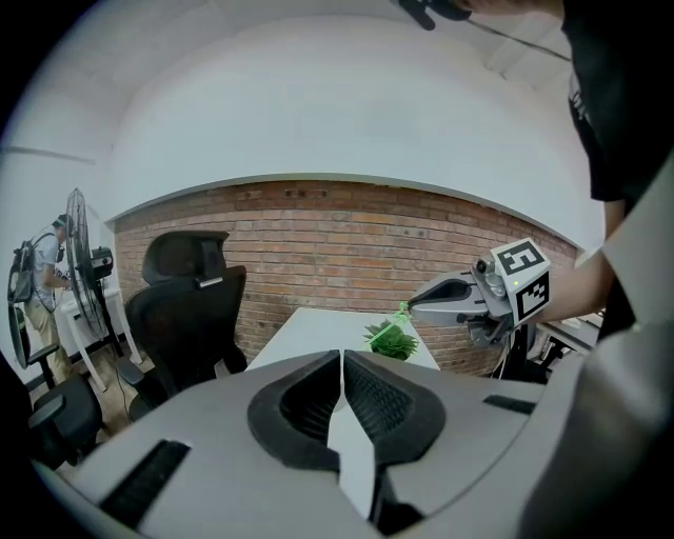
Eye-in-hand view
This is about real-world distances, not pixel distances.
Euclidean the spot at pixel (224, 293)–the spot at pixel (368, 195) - 82.0 cm
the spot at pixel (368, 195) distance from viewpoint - 78.3 cm
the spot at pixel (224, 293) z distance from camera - 56.9 cm
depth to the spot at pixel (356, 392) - 8.9 cm
